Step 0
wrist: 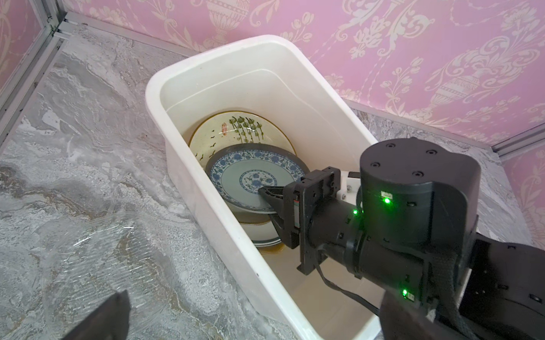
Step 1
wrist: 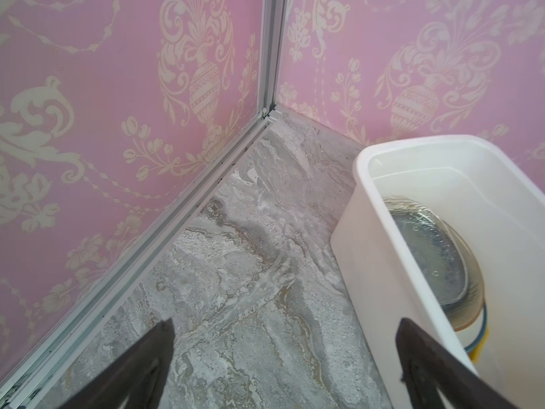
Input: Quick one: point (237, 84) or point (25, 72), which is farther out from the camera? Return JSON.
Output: {"estimate": "point (237, 84)"}
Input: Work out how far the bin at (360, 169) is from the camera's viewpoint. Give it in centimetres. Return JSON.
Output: {"estimate_cm": 25}
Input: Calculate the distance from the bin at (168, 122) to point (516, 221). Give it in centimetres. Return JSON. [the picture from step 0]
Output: {"estimate_cm": 86}
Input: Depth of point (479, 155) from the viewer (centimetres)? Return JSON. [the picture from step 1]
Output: {"estimate_cm": 31}
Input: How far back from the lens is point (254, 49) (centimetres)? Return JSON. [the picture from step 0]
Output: {"estimate_cm": 35}
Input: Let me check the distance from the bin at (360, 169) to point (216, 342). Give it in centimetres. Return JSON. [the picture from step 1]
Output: {"estimate_cm": 28}
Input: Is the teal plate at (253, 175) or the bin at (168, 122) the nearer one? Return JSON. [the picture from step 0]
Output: {"estimate": "bin"}
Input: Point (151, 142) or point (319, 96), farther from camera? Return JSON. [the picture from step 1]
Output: {"estimate": "point (319, 96)"}
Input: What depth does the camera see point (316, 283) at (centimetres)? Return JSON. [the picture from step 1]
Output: {"estimate_cm": 36}
